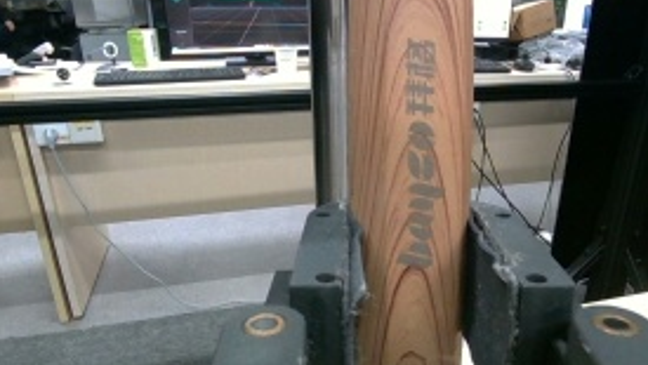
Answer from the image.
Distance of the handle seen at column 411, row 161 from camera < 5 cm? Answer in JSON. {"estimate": false}
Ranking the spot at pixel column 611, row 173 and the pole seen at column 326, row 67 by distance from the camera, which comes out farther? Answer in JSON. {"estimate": "spot at pixel column 611, row 173"}
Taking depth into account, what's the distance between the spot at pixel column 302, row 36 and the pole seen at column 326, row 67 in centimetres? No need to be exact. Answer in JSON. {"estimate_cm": 177}
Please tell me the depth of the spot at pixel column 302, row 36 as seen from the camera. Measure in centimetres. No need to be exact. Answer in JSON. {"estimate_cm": 190}
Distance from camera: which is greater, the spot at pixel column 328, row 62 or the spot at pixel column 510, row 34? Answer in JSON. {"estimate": "spot at pixel column 510, row 34"}
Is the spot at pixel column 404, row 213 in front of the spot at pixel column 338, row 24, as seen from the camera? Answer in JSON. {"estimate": true}
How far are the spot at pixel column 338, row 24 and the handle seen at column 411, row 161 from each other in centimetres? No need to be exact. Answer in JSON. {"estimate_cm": 11}
